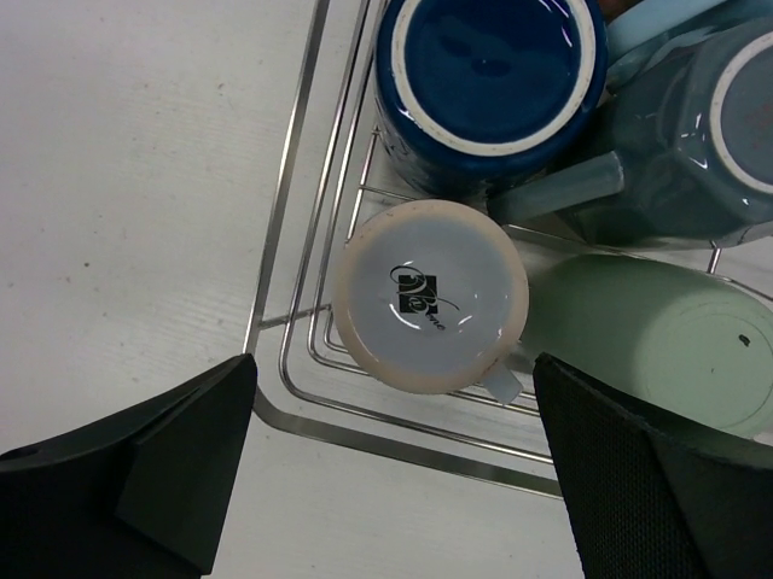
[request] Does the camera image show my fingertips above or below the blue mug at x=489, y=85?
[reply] The fingertips appear below the blue mug at x=489, y=85 in the camera image.
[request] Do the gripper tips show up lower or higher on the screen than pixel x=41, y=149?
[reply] In the picture, the gripper tips appear lower than pixel x=41, y=149.
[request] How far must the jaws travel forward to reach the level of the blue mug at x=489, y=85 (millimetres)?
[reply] 79mm or so.
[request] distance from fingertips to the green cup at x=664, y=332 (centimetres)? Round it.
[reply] roughly 9cm
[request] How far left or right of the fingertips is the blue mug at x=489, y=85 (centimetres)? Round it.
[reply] From here, 3cm right.
